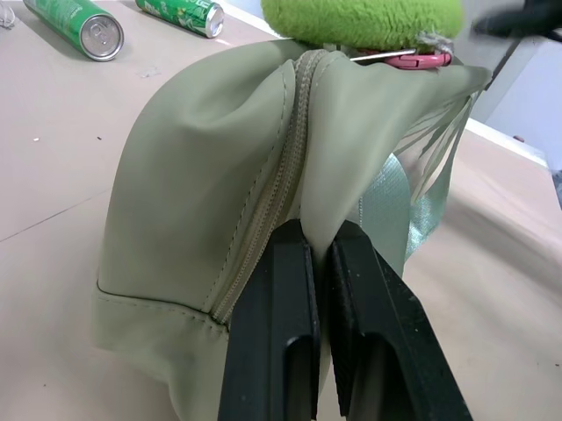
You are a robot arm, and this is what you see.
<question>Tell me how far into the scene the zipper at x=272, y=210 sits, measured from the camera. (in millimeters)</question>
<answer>Roughly 98 millimeters from the viewpoint.</answer>
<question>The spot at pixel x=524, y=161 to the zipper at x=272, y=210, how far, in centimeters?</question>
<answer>Just about 63.6 centimeters.</answer>
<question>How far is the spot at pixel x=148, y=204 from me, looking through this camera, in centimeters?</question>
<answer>Somewhere near 9.9 centimeters.</answer>
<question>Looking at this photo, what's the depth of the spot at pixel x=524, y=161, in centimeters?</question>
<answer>Depth: 57.7 centimeters.</answer>
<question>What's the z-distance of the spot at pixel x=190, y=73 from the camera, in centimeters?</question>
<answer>The camera is 10.0 centimeters from the spot at pixel x=190, y=73.</answer>
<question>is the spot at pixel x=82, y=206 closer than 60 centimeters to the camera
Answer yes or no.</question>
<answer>yes</answer>
